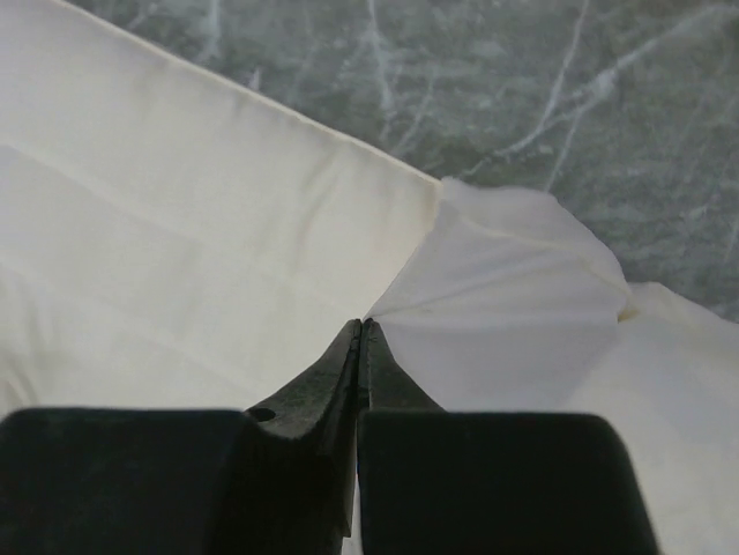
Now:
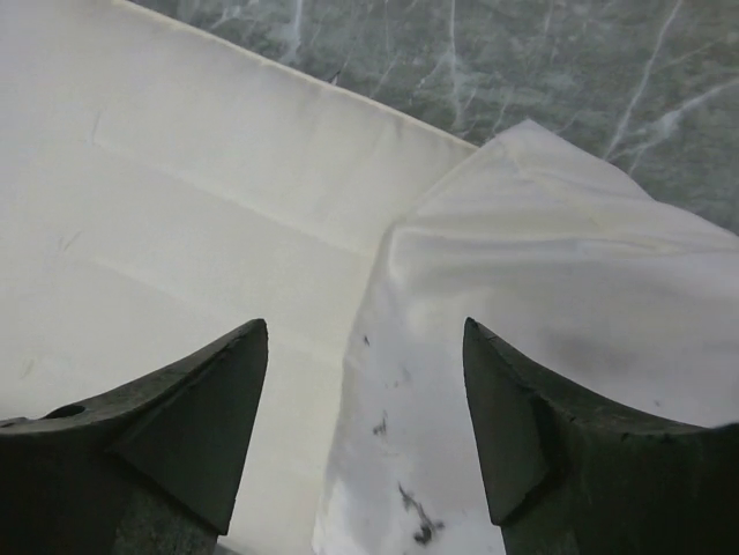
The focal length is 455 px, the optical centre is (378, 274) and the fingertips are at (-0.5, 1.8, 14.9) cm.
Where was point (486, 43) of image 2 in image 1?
[408, 17]
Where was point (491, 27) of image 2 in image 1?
[411, 0]
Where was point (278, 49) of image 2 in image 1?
[198, 44]
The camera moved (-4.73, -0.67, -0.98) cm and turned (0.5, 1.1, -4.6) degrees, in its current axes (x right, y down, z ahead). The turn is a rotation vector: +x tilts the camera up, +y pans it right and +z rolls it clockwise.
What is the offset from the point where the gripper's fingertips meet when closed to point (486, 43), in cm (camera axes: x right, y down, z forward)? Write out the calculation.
Same point in image 1: (408, 17)
Lens distortion: small
With the camera's turn undone = (408, 17) rotated by (-0.5, -1.1, 4.6) degrees = (419, 25)
Disparity in x = 419 − 486 = -67 px
Pixels from centre = 419 − 378 = 41 px
Depth = (focal length × move right − pixels from centre × move ahead) / disparity = (455 × (-4.73) − 41 × (-0.98)) / (-67) = (-2152.15 − (-40.18)) / (-67) = -2111.97 / (-67) = 31.5 cm
Right of the camera ≈ 7.6 cm
Down from the camera ≈ -16.2 cm
Offset = (right, down, depth) − fingertips = (7.6, -16.2, 31.5) − (-0.5, 1.8, 14.9) = (8.1, -18.0, 16.6) cm
Would closing now pinch that exact spot? no
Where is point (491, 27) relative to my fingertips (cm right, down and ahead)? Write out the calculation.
Same point in image 1: (411, 0)
Lens distortion: small
With the camera's turn undone = (411, 0) rotated by (-0.5, -1.1, 4.6) degrees = (424, 9)
Disparity in x = 424 − 491 = -67 px
Pixels from centre = 424 − 378 = 46 px
Depth = (focal length × move right − pixels from centre × move ahead) / disparity = (455 × (-4.73) − 46 × (-0.98)) / (-67) = (-2152.15 − (-45.08)) / (-67) = -2107.07 / (-67) = 31.4 cm
Right of the camera ≈ 7.8 cm
Down from the camera ≈ -17.3 cm
Offset = (right, down, depth) − fingertips = (7.8, -17.3, 31.4) − (-0.5, 1.8, 14.9) = (8.3, -19.1, 16.5) cm
Would closing now pinch that exact spot? no
